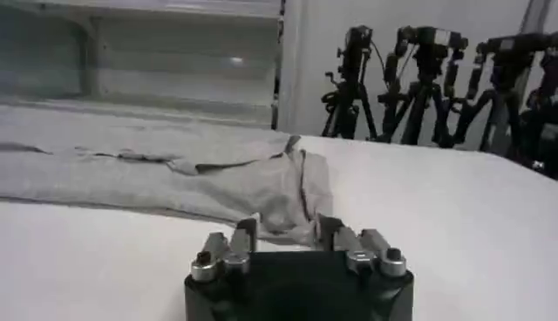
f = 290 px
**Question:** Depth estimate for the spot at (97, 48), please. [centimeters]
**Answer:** The spot at (97, 48) sits about 126.7 cm away.

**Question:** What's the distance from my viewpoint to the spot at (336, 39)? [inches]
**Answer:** About 51.3 in from the camera.

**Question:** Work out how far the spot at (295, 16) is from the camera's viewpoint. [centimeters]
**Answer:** About 122.8 cm.

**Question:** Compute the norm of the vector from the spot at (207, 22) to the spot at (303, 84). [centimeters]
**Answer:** 49.6 cm or so.

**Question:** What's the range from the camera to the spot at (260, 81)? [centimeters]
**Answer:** Close to 124.4 cm.

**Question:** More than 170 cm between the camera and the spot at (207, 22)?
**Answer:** No.

